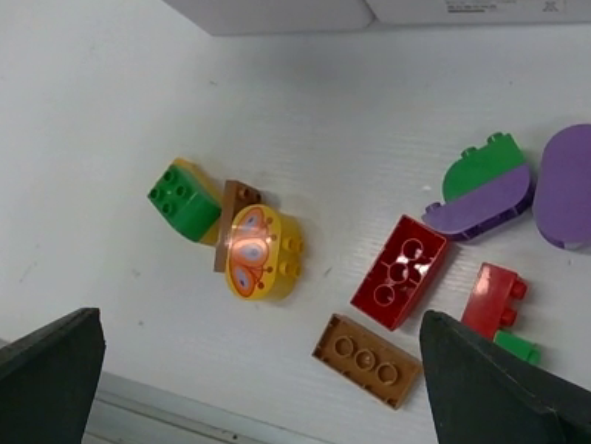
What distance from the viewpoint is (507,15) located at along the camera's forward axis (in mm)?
354

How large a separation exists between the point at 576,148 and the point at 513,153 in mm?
31

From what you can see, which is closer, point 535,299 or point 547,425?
point 547,425

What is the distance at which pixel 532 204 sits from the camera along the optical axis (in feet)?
1.112

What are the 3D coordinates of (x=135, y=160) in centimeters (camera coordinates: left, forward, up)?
(13.2, 47.8, 5.0)

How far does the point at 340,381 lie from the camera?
0.371 m

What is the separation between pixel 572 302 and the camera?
32.2cm

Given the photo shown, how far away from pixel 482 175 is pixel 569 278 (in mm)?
76

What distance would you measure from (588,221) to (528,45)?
12.2 cm

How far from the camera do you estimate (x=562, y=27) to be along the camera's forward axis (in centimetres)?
35.0

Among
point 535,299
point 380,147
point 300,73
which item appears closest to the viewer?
point 535,299

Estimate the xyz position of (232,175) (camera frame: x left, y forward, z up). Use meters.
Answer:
(0.047, 0.434, 0.034)

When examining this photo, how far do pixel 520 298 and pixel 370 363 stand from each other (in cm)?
9.9

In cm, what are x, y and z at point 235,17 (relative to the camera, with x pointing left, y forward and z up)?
(4.3, 41.8, 14.5)

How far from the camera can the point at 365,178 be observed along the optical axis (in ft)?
1.273

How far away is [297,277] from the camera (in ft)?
1.287

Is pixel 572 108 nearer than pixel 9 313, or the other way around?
pixel 572 108

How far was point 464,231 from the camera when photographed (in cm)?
32.7

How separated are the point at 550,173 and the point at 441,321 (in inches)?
8.21

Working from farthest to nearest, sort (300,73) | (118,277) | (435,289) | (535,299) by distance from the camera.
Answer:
(118,277) > (300,73) > (435,289) > (535,299)

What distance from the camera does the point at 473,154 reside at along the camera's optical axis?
329 millimetres

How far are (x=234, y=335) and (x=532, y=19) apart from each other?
0.279 metres

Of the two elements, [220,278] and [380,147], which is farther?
[220,278]
